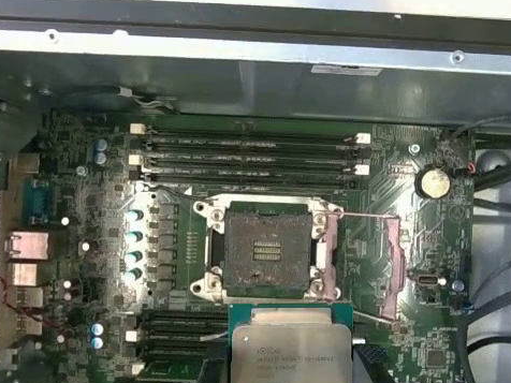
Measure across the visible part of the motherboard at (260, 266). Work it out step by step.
Real span ≈ 30.5 cm
Endpoints: (8, 262), (470, 271)
Span in the image = √((470 - 8)² + (271 - 262)²) = 462 px
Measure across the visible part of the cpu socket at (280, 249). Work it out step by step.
Real span ≈ 8.8 cm
Endpoints: (205, 247), (334, 251)
Span in the image = √((334 - 205)² + (251 - 247)²) = 129 px
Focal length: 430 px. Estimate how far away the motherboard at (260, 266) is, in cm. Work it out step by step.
Depth = focal length × real span / span in the image = 430 × 30.5 / 462 = 28.4 cm
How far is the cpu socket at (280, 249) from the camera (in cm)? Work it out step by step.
Depth = focal length × real span / span in the image = 430 × 8.8 / 129 = 29.3 cm
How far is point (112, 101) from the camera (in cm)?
26.6
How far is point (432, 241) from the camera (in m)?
0.299
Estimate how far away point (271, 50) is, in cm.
14.5
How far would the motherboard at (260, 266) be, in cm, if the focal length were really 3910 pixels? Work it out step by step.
Depth = focal length × real span / span in the image = 3910 × 30.5 / 462 = 258.1 cm
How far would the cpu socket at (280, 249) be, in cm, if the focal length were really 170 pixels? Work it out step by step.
Depth = focal length × real span / span in the image = 170 × 8.8 / 129 = 11.6 cm
